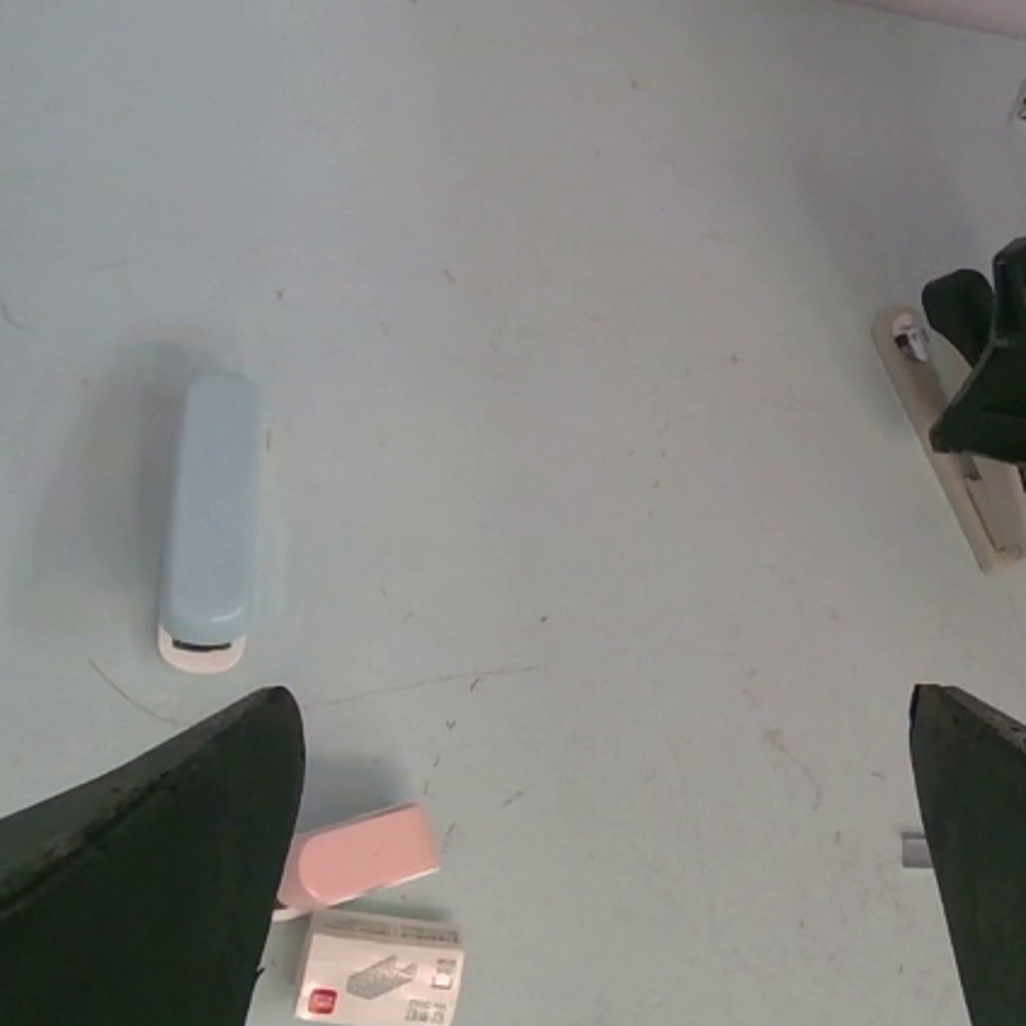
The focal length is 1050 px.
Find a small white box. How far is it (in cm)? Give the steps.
Position in the image: (379, 978)
Edge pixels: (304, 962), (460, 982)
Span in the image = √((460 - 304)² + (982 - 962)²) = 157 px
Physical span ≈ 5.4 cm
Distance from the camera = focal length · physical span / span in the image = 1050 · 5.4 / 157 = 36.1 cm
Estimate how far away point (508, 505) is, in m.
0.45
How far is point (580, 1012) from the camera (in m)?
0.40
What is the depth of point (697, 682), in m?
0.46
